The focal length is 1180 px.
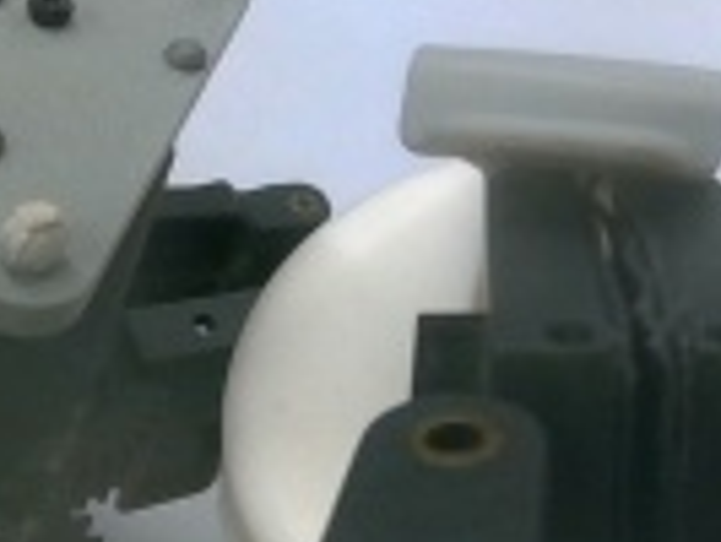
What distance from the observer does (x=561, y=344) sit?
7.9 cm

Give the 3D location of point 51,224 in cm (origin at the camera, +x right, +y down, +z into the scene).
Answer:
(-2.5, -0.4, 9.9)

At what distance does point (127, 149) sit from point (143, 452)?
2.89 inches

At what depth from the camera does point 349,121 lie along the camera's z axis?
1.149 ft

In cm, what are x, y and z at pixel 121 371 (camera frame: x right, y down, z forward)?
(-3.2, 1.4, 17.0)

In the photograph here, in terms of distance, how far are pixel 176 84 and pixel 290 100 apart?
0.782ft

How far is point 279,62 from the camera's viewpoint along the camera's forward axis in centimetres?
37.3

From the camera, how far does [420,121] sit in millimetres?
94

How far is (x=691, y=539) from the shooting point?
78 millimetres

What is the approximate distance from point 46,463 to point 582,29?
0.28 metres

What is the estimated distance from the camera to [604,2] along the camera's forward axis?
1.263 feet

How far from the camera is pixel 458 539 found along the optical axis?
62mm

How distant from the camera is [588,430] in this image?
79 millimetres

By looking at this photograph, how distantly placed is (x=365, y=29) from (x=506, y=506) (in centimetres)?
33.1

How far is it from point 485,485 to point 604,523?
17 mm

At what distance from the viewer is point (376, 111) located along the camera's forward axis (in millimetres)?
354

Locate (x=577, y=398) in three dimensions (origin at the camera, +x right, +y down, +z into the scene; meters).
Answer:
(0.015, 0.008, 0.078)
